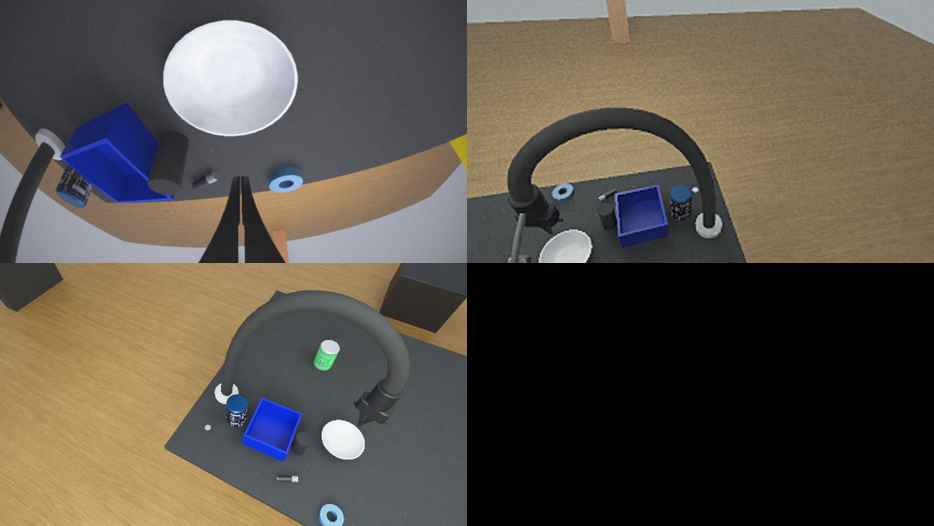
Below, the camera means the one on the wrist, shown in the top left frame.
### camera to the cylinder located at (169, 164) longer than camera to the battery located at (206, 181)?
no

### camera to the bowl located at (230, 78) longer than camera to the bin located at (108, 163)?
no

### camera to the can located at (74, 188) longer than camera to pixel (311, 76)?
yes

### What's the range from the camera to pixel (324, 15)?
17.3 centimetres

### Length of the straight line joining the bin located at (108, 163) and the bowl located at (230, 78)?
31.0 centimetres

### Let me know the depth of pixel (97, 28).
17.6 centimetres

